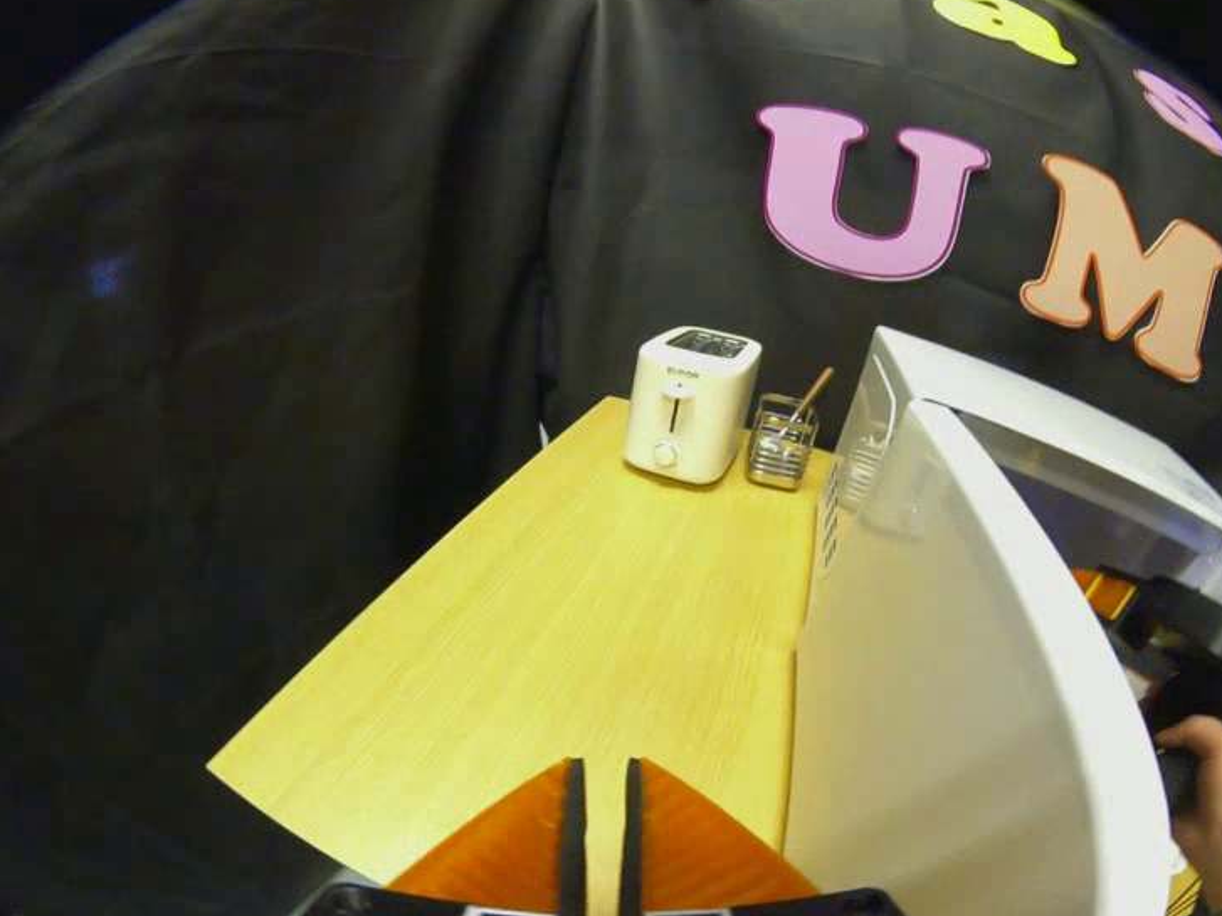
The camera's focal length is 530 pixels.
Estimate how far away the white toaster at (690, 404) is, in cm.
60.3
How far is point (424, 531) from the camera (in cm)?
70.3
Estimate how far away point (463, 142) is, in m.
0.501
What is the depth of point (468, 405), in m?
0.771
